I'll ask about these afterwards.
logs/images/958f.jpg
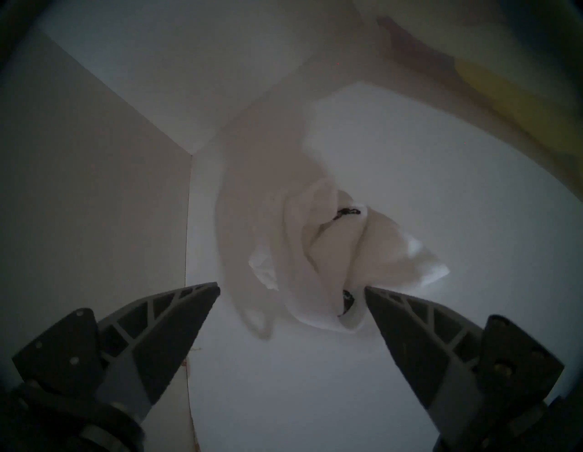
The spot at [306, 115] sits 11.3 inches from the camera.
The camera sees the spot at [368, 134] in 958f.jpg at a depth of 8.3 inches.
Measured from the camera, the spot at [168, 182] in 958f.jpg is 13.4 inches away.
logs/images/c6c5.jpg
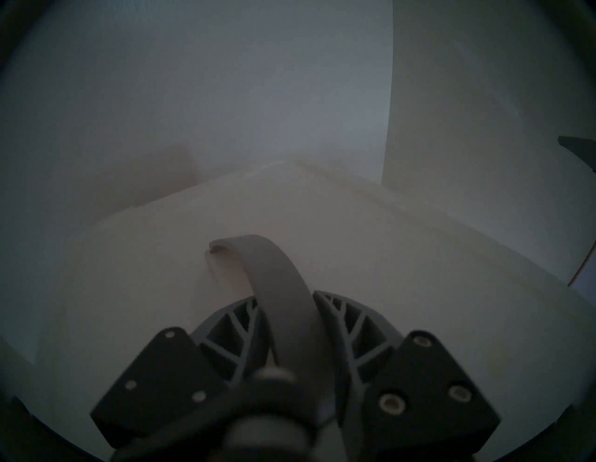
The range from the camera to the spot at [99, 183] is 10.7 inches.
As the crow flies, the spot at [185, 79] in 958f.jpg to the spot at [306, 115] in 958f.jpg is 9.0 inches.
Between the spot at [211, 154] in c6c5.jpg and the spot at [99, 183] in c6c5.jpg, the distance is 6.5 inches.
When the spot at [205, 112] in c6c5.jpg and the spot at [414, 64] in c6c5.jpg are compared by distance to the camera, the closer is the spot at [205, 112] in c6c5.jpg.
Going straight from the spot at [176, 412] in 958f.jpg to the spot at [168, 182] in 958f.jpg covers 12.2 inches.
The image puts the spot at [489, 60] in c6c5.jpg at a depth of 12.0 inches.
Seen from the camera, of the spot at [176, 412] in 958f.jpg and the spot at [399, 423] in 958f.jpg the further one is the spot at [176, 412] in 958f.jpg.
